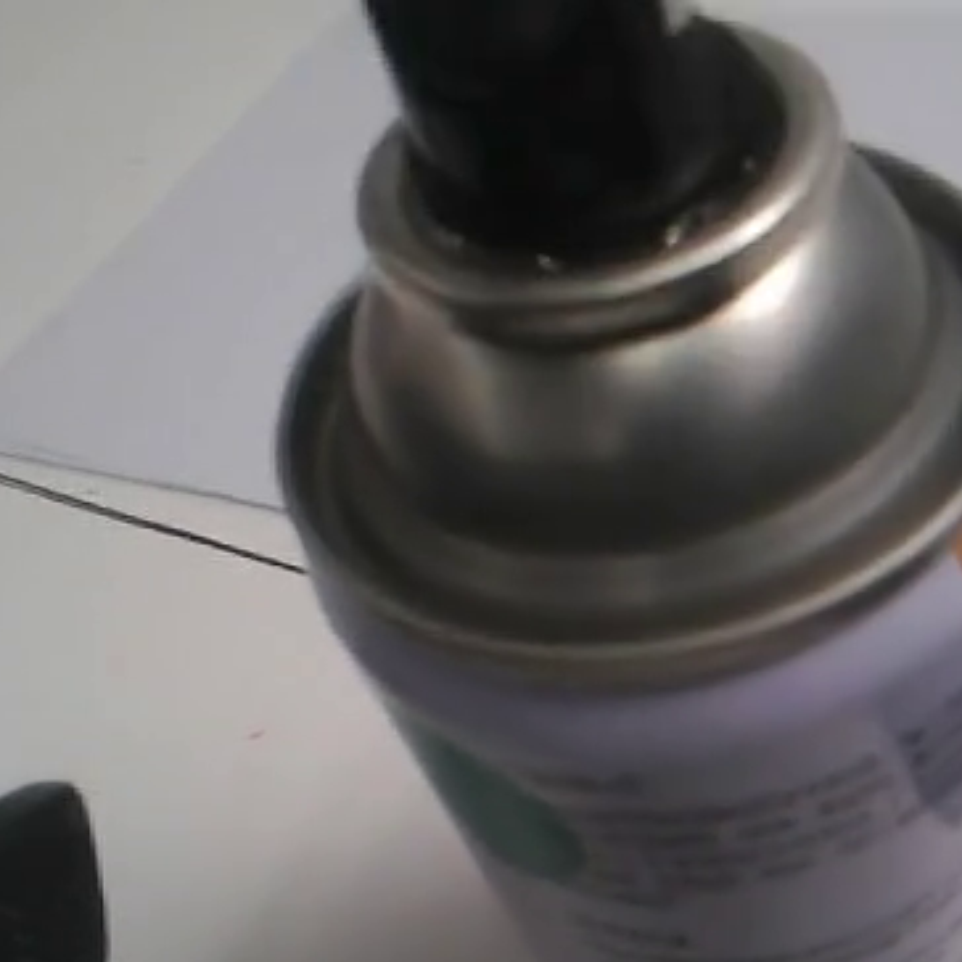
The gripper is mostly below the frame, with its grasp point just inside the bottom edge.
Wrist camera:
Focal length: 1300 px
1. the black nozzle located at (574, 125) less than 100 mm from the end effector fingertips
Yes.
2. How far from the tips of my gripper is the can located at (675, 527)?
Estimated at 5.3 cm.
